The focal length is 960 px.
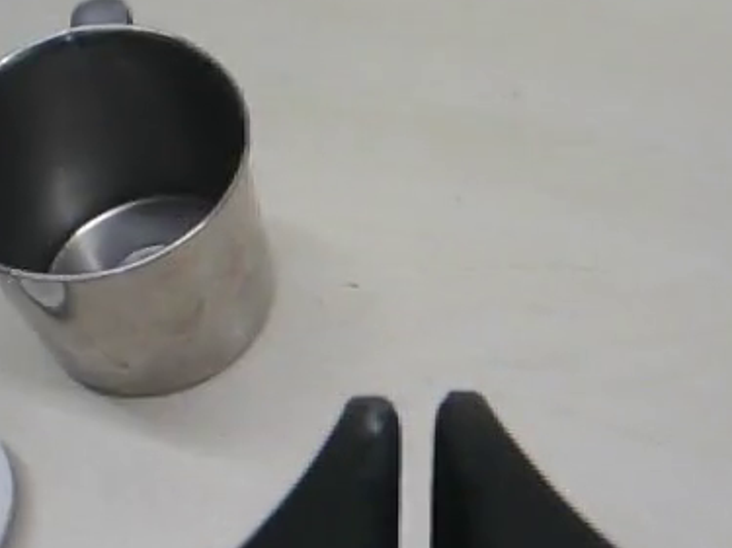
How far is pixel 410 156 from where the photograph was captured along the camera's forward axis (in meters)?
0.370

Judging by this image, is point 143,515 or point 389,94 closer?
point 143,515

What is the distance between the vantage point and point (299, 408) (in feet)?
1.036

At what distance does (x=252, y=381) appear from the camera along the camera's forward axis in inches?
12.64

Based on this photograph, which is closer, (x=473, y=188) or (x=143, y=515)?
(x=143, y=515)

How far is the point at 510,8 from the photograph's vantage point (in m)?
0.412

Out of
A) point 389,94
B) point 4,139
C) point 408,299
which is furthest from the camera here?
point 389,94

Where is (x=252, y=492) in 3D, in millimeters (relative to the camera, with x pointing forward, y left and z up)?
(300, 35, -67)

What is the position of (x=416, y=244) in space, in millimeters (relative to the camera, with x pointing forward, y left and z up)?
(349, -19, 11)

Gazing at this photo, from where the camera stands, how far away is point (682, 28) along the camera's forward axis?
0.405m

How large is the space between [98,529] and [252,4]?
9.05 inches

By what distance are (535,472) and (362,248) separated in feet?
0.835

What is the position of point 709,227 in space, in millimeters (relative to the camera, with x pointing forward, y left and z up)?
(352, -126, 17)

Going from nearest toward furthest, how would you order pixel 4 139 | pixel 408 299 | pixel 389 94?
pixel 4 139 < pixel 408 299 < pixel 389 94

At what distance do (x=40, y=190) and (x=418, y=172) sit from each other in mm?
137

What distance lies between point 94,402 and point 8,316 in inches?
1.84

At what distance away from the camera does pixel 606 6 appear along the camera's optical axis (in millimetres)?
412

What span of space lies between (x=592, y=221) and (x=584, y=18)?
0.107 m

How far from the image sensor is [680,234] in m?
0.350

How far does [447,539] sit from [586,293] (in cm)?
25.2

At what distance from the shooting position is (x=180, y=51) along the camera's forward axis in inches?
11.30

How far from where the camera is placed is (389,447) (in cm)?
10.1

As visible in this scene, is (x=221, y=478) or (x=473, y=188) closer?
(x=221, y=478)
